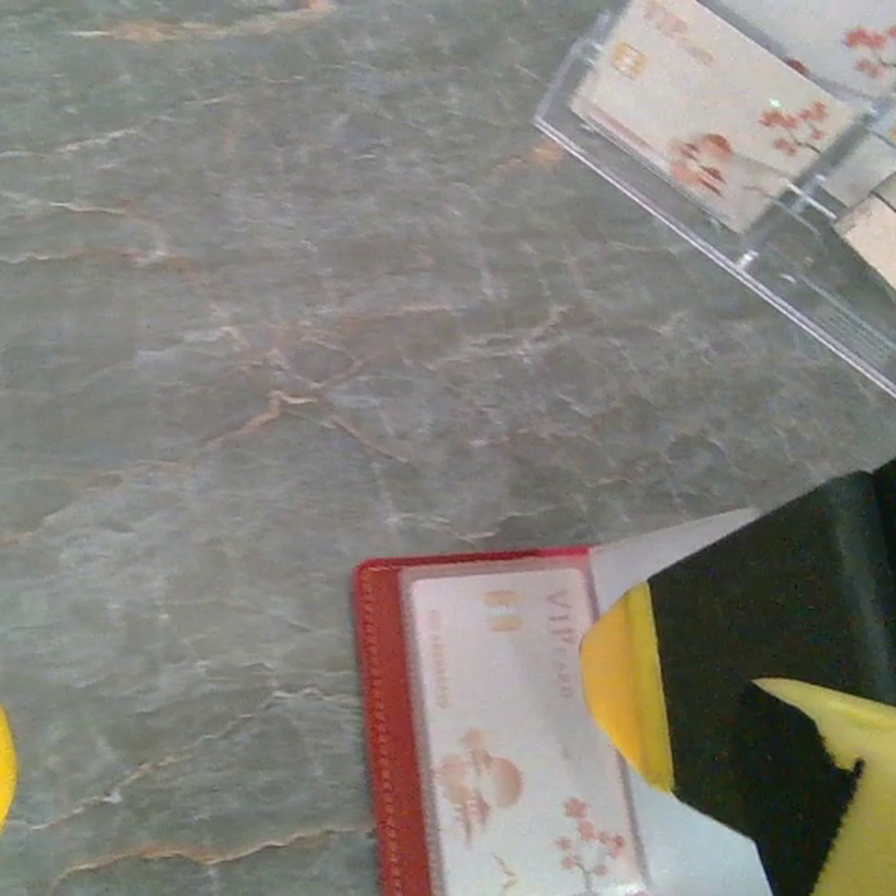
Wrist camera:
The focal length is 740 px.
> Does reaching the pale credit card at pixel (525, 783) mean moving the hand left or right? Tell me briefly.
The pale credit card at pixel (525, 783)? right.
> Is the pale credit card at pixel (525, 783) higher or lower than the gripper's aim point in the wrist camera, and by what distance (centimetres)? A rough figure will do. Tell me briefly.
About 10 cm down.
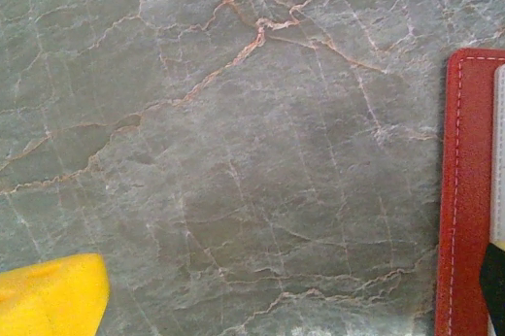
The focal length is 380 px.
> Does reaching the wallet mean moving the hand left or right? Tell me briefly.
The wallet? right.
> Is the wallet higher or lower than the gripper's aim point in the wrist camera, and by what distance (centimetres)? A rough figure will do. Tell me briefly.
About 3 cm down.
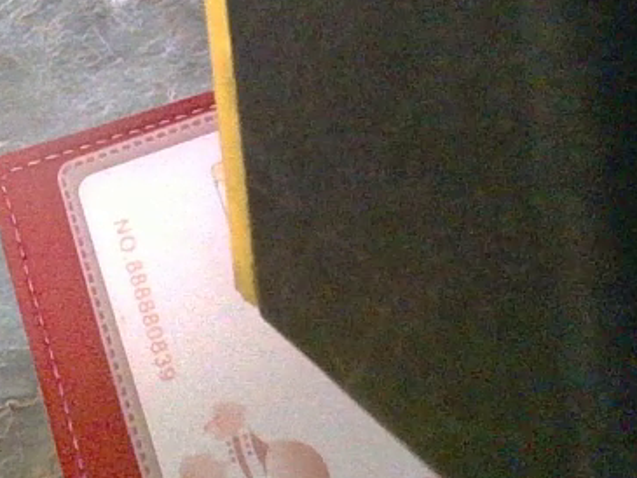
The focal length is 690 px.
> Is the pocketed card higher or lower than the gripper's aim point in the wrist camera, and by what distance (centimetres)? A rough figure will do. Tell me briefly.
About 2 cm down.
